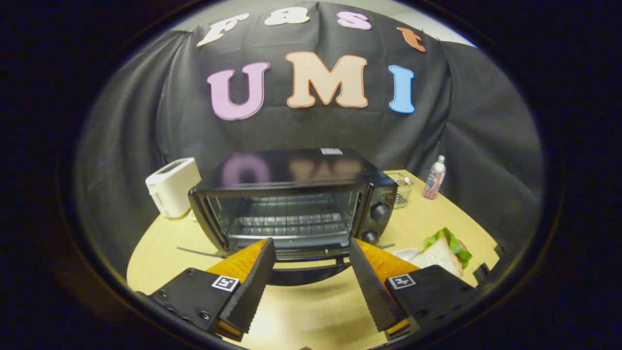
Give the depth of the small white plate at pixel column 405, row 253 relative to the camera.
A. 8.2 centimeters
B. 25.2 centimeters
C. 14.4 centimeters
B
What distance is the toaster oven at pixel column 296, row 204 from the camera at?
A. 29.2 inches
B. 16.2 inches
B
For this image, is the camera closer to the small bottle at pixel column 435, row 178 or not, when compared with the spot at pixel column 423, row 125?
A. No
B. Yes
B
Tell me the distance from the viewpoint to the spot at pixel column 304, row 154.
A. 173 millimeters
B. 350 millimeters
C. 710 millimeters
B
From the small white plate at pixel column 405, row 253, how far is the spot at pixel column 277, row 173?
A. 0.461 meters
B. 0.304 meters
B
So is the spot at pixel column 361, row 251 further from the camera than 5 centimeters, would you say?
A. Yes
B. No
A
